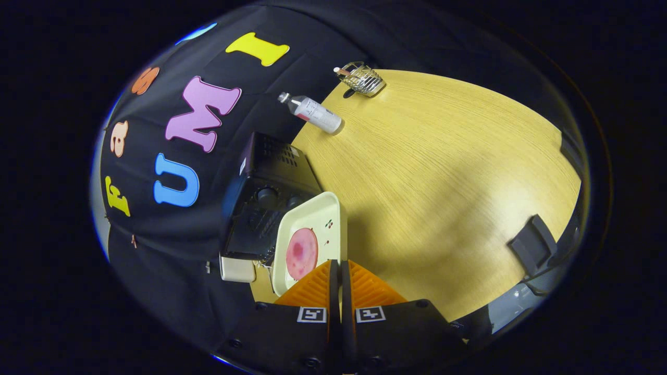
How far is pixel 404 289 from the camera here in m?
0.219

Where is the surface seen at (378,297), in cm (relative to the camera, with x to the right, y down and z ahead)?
(2.4, 7.2, 8.4)

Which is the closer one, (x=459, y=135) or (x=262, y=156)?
(x=459, y=135)

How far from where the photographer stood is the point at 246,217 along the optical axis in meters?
0.324

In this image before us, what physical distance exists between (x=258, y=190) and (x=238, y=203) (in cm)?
5.5

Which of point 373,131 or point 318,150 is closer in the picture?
point 373,131

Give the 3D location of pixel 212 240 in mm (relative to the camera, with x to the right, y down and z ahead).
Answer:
(-850, 357, 884)

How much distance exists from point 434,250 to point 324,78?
2.766 ft

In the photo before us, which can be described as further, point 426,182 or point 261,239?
point 261,239

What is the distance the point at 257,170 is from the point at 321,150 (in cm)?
24.2

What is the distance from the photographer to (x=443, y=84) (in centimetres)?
22.8

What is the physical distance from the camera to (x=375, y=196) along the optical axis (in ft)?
0.994

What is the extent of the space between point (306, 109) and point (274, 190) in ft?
0.798

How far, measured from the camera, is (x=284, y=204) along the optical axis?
1.118ft

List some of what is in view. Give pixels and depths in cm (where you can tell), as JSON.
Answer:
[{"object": "tray", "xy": [318, 219]}, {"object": "toaster oven", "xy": [266, 208], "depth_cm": 32.2}]

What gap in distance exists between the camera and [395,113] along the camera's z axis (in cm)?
31.6

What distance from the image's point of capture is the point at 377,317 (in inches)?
2.34

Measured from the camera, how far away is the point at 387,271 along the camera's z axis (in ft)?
0.817
